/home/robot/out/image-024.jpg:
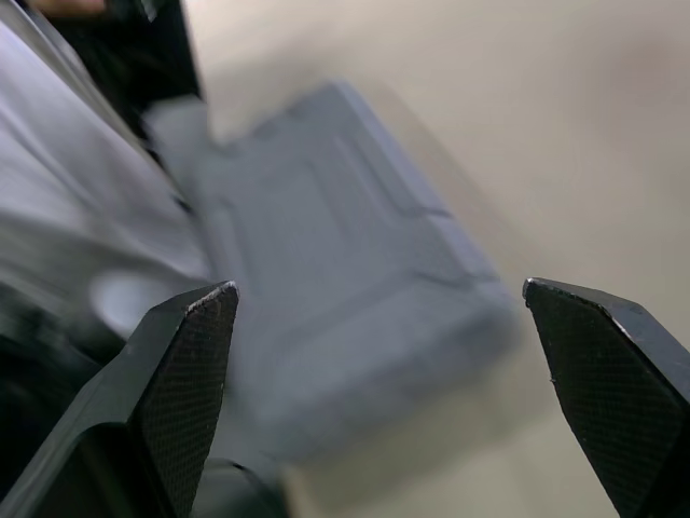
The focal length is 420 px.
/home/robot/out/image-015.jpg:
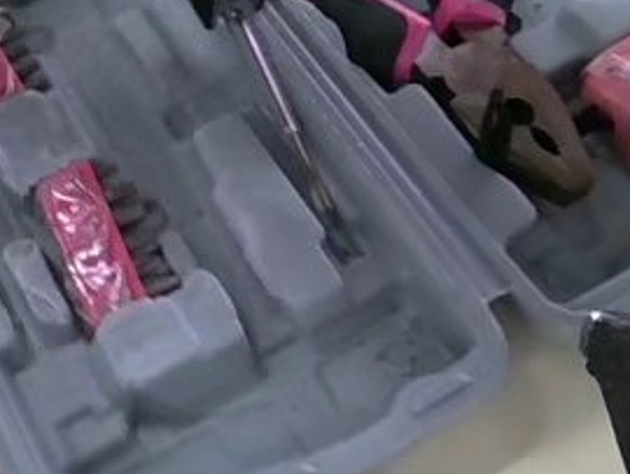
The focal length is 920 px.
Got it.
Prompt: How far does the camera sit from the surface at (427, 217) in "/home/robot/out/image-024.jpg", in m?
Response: 0.181 metres

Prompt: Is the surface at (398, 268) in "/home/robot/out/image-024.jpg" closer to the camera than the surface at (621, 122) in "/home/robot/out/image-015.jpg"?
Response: yes

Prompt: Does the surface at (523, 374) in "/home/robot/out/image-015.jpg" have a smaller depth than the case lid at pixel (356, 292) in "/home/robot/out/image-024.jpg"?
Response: no

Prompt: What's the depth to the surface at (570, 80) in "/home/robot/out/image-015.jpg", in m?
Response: 0.267 metres

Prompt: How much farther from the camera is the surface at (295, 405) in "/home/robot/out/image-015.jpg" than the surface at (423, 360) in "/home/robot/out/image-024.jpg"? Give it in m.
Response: 0.067 metres

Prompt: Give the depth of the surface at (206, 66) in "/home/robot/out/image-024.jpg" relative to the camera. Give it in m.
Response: 0.532 metres

